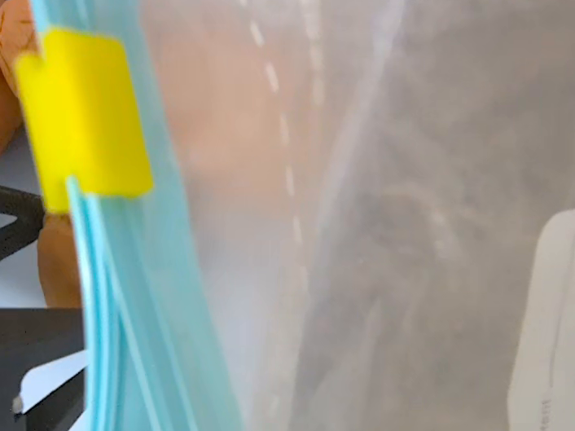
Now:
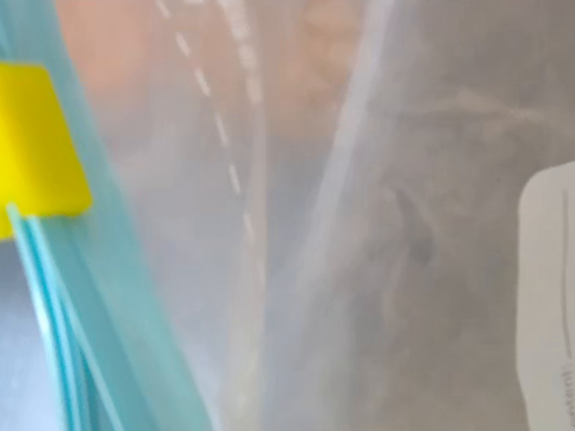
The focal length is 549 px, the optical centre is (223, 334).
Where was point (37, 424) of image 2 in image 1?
out of view
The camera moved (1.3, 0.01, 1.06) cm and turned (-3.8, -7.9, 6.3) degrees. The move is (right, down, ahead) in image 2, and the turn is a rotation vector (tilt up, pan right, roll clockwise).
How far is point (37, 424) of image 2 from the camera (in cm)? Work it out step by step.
Same point in image 1: out of view, so can't triangulate
Estimated depth ≈ 29.4 cm
